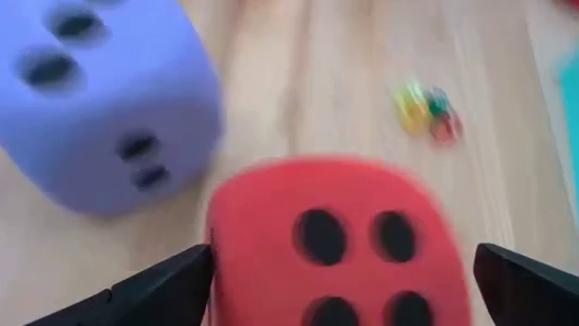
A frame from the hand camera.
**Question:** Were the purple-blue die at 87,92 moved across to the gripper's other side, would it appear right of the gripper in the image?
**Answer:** Yes

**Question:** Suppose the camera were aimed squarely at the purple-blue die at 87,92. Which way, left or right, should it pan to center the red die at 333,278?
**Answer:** Right

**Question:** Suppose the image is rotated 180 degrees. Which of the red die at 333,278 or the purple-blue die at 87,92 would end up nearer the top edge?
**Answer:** The red die

